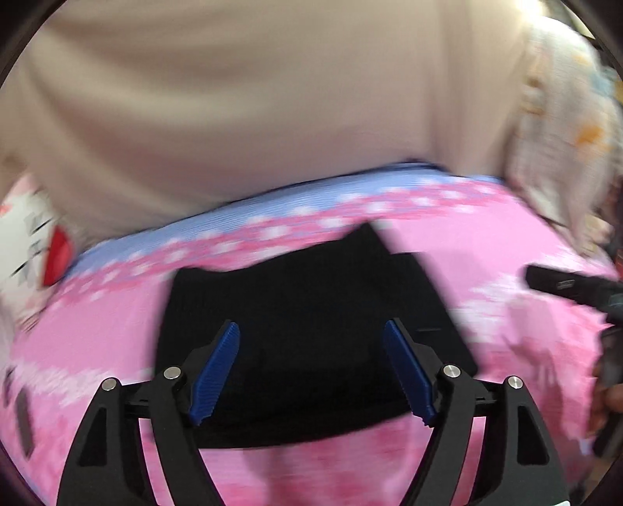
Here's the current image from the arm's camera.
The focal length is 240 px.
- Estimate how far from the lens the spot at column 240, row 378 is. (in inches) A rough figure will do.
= 8
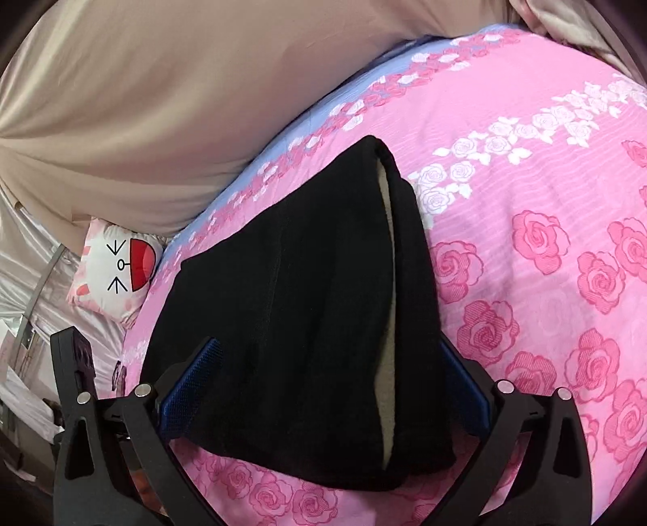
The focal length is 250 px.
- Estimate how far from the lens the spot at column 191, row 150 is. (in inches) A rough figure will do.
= 18
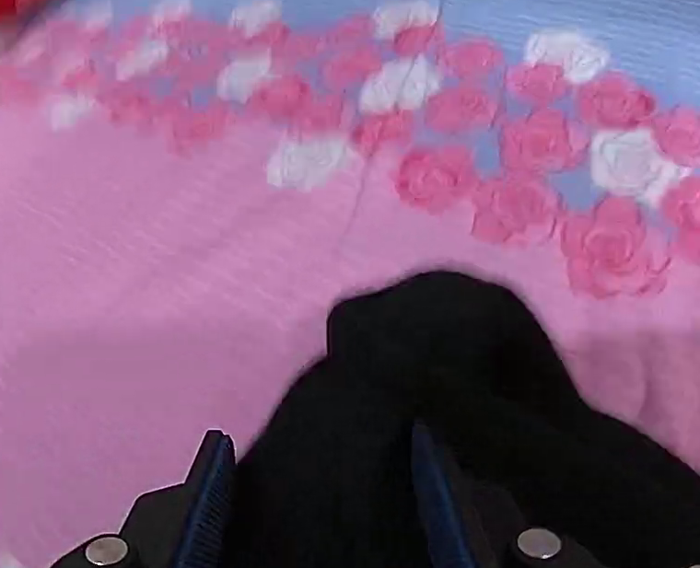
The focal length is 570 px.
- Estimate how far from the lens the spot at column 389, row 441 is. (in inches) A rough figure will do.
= 5
